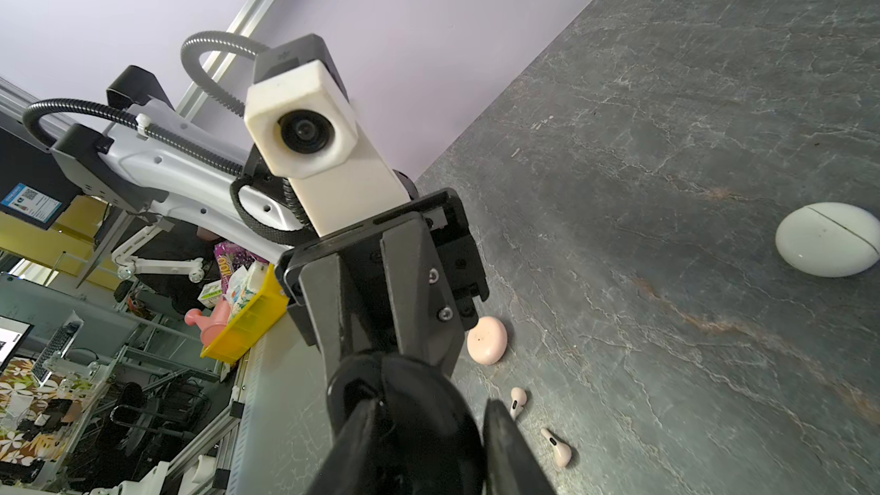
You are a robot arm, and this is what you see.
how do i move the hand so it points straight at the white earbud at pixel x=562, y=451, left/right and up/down Shift 0.112 m to the right and 0.204 m down.
